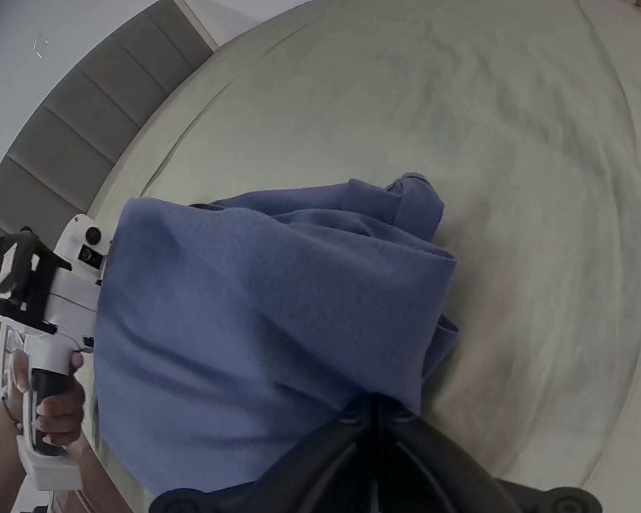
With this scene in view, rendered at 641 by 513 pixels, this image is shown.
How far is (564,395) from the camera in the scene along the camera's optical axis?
63 mm

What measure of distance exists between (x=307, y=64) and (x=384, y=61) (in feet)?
0.363

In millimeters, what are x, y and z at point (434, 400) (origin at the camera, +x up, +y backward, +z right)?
(-54, -87, 41)

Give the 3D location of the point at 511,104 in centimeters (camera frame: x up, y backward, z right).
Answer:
(10.3, -12.9, 11.5)

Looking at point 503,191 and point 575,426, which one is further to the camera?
point 503,191

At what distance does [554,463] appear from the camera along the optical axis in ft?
0.174

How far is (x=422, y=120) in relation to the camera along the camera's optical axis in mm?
152

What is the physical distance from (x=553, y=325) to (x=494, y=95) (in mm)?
153

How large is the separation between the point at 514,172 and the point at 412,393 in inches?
4.55

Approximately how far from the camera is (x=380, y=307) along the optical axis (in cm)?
9.5

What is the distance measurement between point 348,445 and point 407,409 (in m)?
0.029

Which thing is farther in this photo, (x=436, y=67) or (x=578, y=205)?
(x=436, y=67)

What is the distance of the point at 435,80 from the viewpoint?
16.8 cm

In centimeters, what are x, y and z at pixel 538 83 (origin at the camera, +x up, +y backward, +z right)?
(13.3, -12.9, 14.6)

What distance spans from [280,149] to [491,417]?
21.0 cm

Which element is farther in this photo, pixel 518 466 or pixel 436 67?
pixel 436 67

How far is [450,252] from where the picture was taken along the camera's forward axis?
4.23 inches

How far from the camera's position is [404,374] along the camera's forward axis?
8.8 cm

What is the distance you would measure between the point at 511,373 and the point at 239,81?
18.56 inches

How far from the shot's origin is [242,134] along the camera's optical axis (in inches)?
9.69

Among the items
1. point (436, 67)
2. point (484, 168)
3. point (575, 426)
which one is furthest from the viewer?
point (436, 67)

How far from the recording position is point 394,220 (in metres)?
0.120

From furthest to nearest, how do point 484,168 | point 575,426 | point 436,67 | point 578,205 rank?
1. point 436,67
2. point 484,168
3. point 578,205
4. point 575,426
